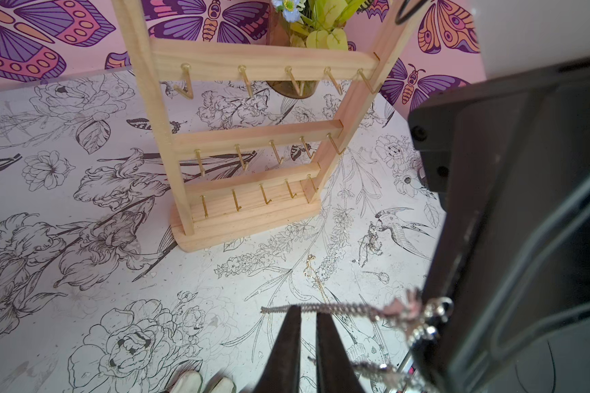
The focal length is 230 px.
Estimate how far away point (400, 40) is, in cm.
21.4
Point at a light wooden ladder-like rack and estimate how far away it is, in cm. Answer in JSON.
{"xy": [234, 207], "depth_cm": 32.0}
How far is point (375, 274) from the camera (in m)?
0.422
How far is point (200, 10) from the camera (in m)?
0.505
